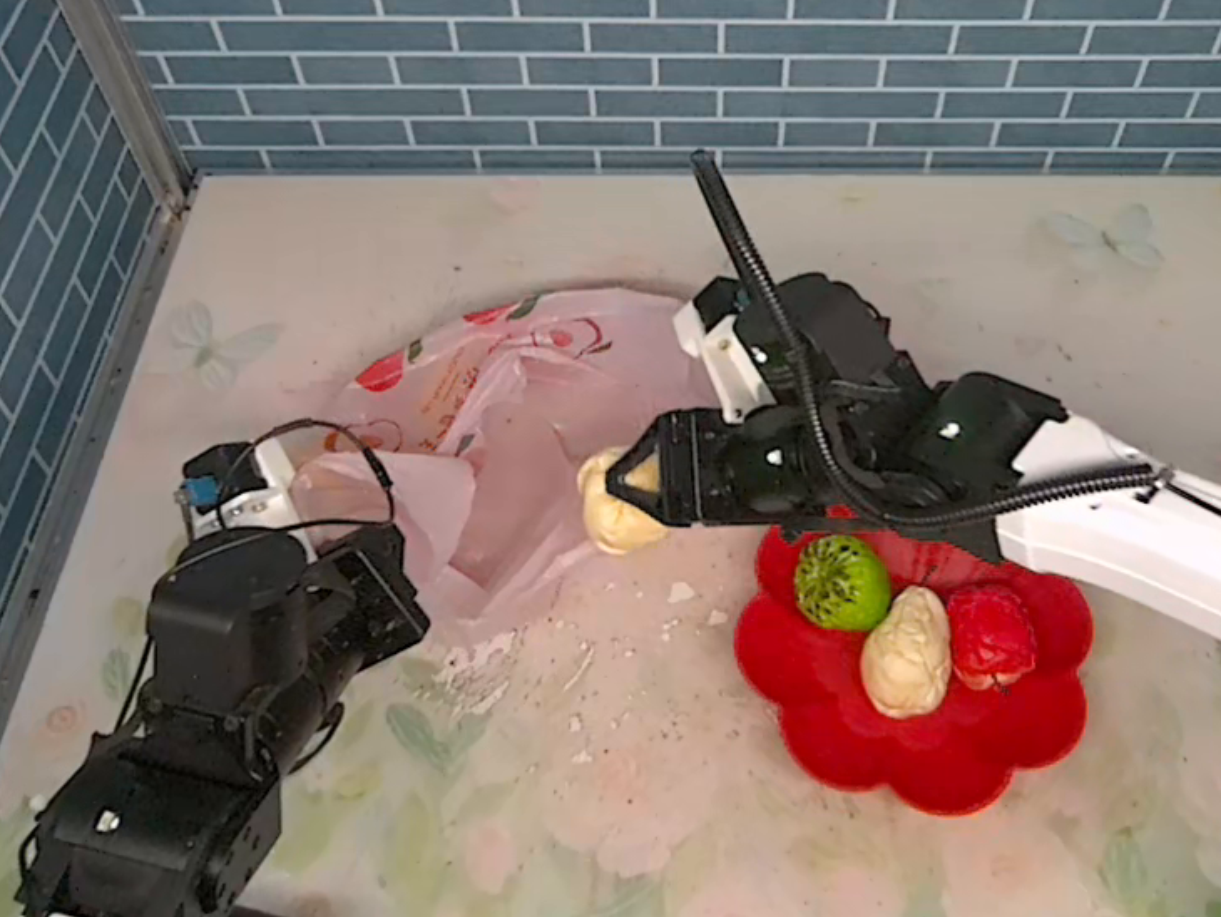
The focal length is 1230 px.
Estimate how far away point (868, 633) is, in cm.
88.1
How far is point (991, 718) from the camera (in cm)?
87.9
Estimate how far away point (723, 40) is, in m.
1.147
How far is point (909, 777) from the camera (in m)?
0.822
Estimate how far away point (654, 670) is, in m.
0.916
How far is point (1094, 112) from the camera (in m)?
1.218
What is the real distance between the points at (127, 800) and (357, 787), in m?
0.365
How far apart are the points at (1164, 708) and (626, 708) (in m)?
0.392
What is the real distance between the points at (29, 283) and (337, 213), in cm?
28.7
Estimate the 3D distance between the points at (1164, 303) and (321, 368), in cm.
77.7
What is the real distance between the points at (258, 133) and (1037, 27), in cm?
76.5
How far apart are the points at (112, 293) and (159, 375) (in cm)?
13.5
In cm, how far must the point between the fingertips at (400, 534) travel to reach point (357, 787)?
22.2
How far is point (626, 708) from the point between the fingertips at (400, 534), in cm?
23.6
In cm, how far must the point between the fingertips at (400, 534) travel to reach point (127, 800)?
26.0
